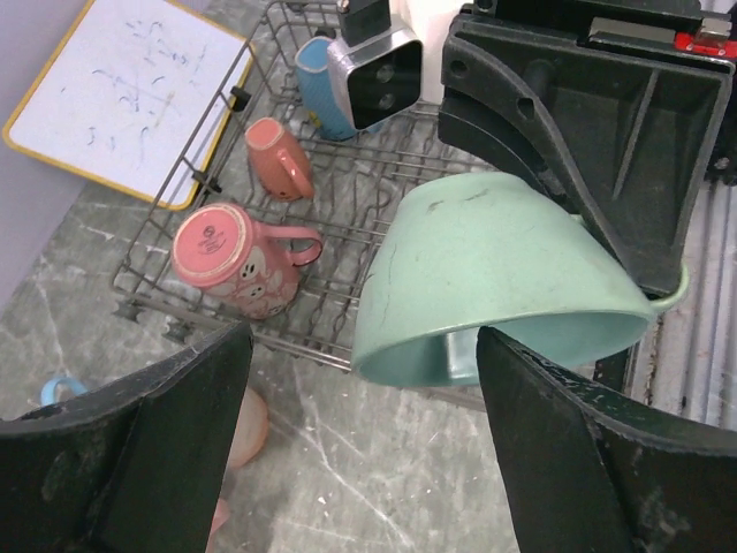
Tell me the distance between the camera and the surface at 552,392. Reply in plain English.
In camera coordinates, the surface at 552,392 has a depth of 3.9 inches.
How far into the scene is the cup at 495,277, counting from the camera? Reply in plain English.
Seen from the camera, the cup at 495,277 lies at a depth of 5.0 inches.
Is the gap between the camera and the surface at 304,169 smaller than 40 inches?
yes
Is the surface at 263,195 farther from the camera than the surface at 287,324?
yes
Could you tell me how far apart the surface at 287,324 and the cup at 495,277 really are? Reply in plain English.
The surface at 287,324 and the cup at 495,277 are 15.9 inches apart.
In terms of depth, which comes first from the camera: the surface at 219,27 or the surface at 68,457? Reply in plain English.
For the surface at 219,27 versus the surface at 68,457, closer to the camera is the surface at 68,457.
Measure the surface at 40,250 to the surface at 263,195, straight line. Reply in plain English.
distance from the surface at 40,250 to the surface at 263,195 is roughly 12.7 inches
